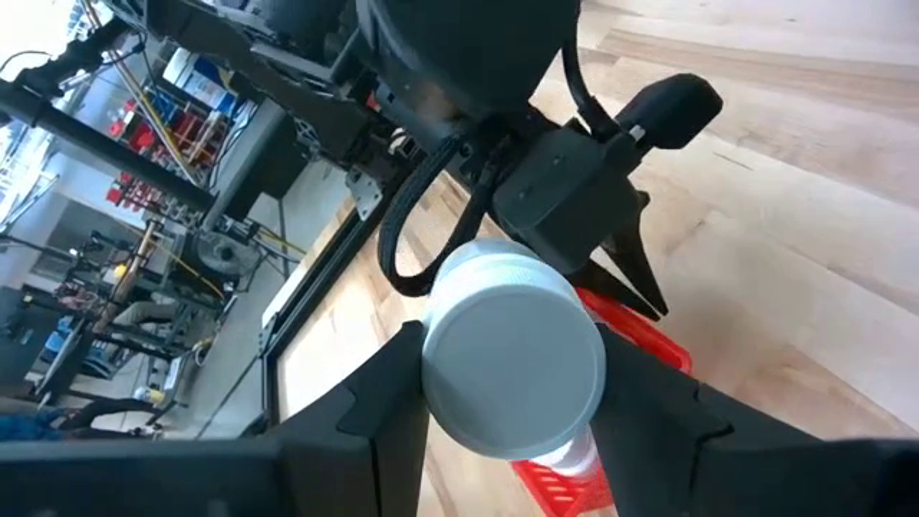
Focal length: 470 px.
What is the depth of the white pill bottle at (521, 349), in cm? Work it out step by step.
True span ≈ 3.4 cm
Endpoints: (422, 349), (603, 349)
Span in pixels = 603 - 422 = 181 px
Distance = focal length · true span / span in pixels = 470 · 3.4 / 181 = 8.8 cm
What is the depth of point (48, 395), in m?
3.416
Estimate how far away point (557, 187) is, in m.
0.186
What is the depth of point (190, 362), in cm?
405.5
